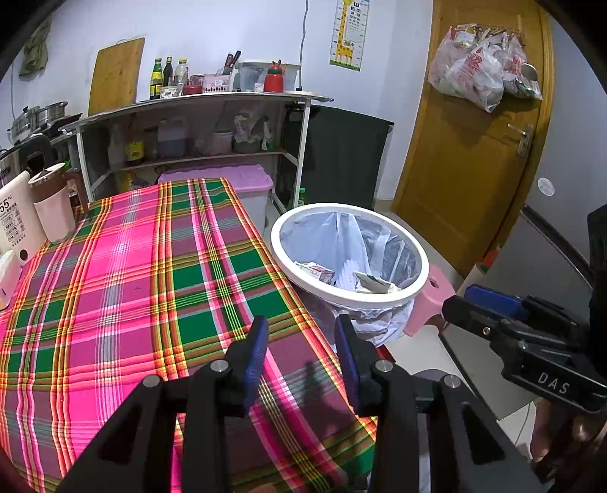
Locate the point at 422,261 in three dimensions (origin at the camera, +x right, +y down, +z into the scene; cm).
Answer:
(18.1, 0.1, 31.4)

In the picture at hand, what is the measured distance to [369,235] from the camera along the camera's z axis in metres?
0.43

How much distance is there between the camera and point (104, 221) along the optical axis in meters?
0.32

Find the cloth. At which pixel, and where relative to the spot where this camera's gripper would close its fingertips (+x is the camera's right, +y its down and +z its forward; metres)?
[152,266], offset (-0.188, -0.028, 0.125)

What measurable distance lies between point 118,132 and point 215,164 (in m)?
0.58

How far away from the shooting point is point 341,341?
0.10 metres

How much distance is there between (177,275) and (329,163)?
128.0cm

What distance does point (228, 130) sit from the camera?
1082 millimetres

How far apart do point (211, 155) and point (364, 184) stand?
38.70 inches

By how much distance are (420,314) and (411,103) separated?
4.445 feet

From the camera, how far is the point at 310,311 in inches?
11.36

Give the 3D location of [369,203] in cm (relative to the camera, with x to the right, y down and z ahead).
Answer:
(48.9, -40.6, 157.0)

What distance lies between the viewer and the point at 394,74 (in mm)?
1112

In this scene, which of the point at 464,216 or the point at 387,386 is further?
the point at 464,216

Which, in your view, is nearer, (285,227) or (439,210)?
(285,227)

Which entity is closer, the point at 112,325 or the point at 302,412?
the point at 302,412

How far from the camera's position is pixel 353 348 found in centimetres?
8.8

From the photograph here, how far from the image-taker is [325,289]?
25.3 cm
